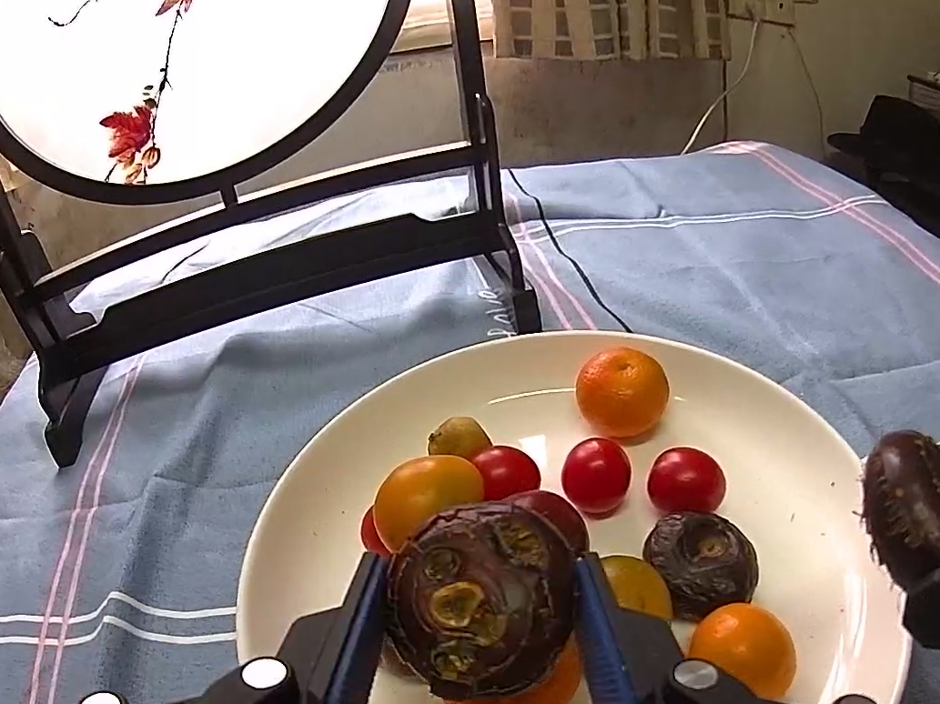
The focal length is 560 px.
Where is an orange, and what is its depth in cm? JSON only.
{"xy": [622, 393], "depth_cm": 24.3}
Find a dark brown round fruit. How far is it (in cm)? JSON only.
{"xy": [483, 608], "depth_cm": 10.3}
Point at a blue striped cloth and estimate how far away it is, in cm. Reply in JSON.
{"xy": [712, 262], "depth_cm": 39.7}
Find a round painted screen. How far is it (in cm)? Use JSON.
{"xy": [186, 6], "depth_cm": 22.6}
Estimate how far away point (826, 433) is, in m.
0.212
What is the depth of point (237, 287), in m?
0.354
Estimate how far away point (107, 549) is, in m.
0.247
